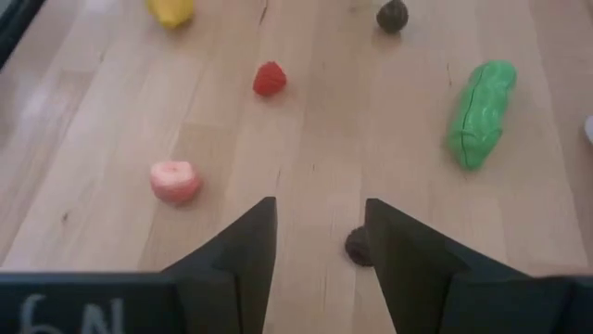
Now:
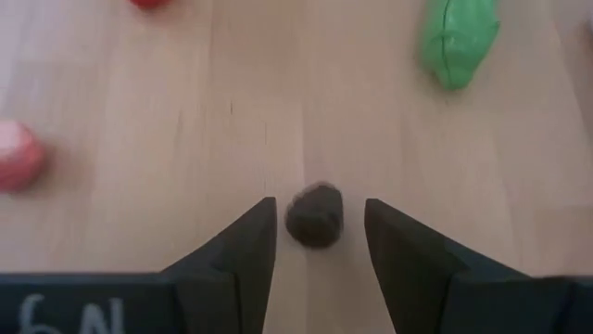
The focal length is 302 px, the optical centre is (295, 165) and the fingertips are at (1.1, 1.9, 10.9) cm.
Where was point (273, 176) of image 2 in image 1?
[338, 214]
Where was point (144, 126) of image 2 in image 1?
[257, 173]
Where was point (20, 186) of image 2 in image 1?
[183, 203]
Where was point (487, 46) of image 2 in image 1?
[494, 143]
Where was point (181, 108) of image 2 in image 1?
[280, 163]
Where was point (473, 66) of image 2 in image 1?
[484, 155]
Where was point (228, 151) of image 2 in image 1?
[309, 194]
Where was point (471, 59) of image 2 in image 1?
[481, 151]
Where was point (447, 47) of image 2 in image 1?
[464, 141]
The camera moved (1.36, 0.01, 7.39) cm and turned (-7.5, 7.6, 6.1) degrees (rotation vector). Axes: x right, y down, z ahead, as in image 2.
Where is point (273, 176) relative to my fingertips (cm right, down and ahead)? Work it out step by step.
Match in image 1: (338, 214)
Lens distortion: small
With the camera's turn undone = (338, 214) rotated by (7.5, -7.6, -6.1) degrees = (300, 171)
Parallax in x = 300 - 273 = 27 px
Pixels from centre = 300 - 295 = 5 px
Depth = (focal length × move right - pixels from centre × move ahead) / parallax = (302 × 1.36 - 5 × 7.39) / 27 = (410.72 - 36.95) / 27 = 373.77 / 27 = 13.8 cm
Right of the camera = (x - centre x) × depth / focal length = (273 - 295) × 13.8 / 302 = -1.0 cm
Down from the camera = (y - centre y) × depth / focal length = (176 - 165) × 13.8 / 302 = 0.5 cm
Offset = (right, down, depth) - fingertips = (-1.0, 0.5, 13.8) - (1.1, 1.9, 10.9) = (-2.1, -1.4, 2.9) cm
If I closed now, would that point be between the fingertips? no
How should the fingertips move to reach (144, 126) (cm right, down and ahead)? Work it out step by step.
Match in image 1: (257, 173)
Lens distortion: small
With the camera's turn undone = (257, 173) rotated by (7.5, -7.6, -6.1) degrees = (214, 139)
Parallax in x = 214 - 144 = 70 px
Pixels from centre = 214 - 295 = -81 px
Depth = (focal length × move right - pixels from centre × move ahead) / parallax = (302 × 1.36 - (-81) × 7.39) / 70 = (410.72 - (-598.59)) / 70 = 1009.31 / 70 = 14.4 cm
Right of the camera = (x - centre x) × depth / focal length = (144 - 295) × 14.4 / 302 = -7.2 cm
Down from the camera = (y - centre y) × depth / focal length = (126 - 165) × 14.4 / 302 = -1.9 cm
Offset = (right, down, depth) - fingertips = (-7.2, -1.9, 14.4) - (1.1, 1.9, 10.9) = (-8.3, -3.8, 3.5) cm
If I closed now, would that point be between the fingertips? no
